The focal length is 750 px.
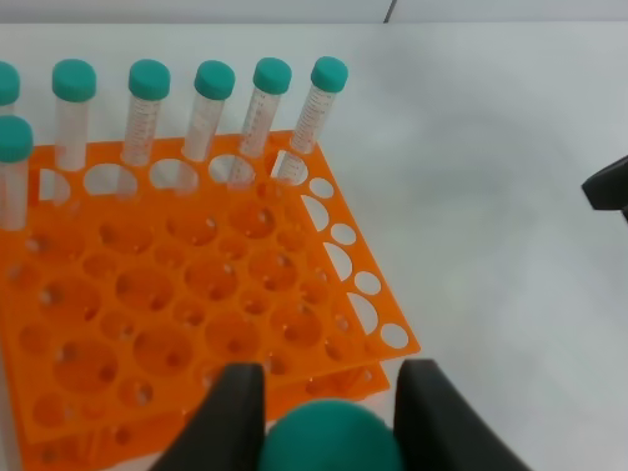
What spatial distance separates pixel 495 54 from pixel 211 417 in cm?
69.4

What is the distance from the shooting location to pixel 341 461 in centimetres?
10.4

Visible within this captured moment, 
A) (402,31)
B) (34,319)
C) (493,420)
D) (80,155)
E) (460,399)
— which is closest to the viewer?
(460,399)

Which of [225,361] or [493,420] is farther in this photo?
[493,420]

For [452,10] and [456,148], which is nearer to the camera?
[456,148]

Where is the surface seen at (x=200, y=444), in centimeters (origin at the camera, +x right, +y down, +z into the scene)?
(-1.4, 2.6, 9.4)

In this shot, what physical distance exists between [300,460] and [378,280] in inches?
13.33

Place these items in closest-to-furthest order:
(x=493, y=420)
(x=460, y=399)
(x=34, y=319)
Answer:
(x=460, y=399) → (x=34, y=319) → (x=493, y=420)

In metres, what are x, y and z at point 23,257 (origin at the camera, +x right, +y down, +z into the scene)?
(-0.141, 0.011, 0.370)

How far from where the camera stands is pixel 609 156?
0.69 m

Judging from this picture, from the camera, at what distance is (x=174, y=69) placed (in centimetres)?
57.7

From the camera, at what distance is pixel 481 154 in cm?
63.4

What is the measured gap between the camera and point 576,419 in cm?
49.2

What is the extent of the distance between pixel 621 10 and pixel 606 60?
8.9 cm

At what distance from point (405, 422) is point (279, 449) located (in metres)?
0.02

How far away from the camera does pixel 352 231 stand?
46.4cm

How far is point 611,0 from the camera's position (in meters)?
0.82

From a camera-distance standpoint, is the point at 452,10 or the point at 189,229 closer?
the point at 189,229

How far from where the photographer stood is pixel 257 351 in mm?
389

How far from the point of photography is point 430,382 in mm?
111

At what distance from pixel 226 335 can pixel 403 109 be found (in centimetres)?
32.1

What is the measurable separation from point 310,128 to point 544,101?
331 millimetres

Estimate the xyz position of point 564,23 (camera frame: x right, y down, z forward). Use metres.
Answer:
(0.270, -0.228, 0.822)
